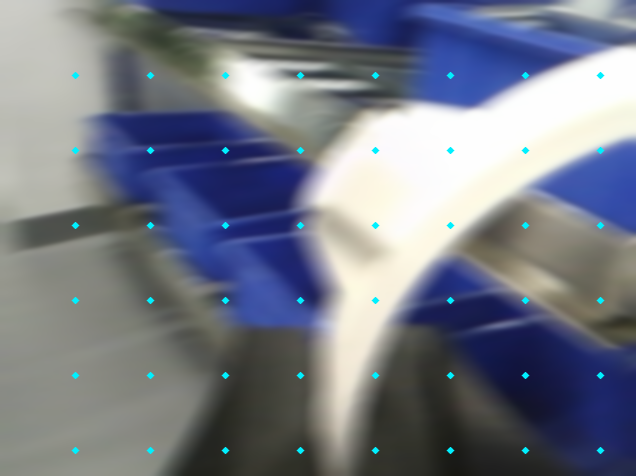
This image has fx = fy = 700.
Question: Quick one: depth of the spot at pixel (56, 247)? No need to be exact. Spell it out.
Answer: two hundred forty-eight centimetres

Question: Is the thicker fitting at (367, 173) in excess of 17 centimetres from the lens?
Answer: no

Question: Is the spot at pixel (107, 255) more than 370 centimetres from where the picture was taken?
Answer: no

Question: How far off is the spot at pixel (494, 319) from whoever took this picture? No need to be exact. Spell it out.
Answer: one hundred thirty-nine centimetres

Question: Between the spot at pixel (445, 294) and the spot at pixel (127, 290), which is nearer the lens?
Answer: the spot at pixel (445, 294)

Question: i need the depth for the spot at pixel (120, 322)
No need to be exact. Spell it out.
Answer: two hundred nine centimetres

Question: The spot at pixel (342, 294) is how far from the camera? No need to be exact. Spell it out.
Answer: ten centimetres

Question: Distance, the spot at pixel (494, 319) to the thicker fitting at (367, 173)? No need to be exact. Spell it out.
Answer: one hundred thirty-five centimetres

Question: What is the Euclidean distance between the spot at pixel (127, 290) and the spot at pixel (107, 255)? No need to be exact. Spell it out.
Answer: twenty-four centimetres

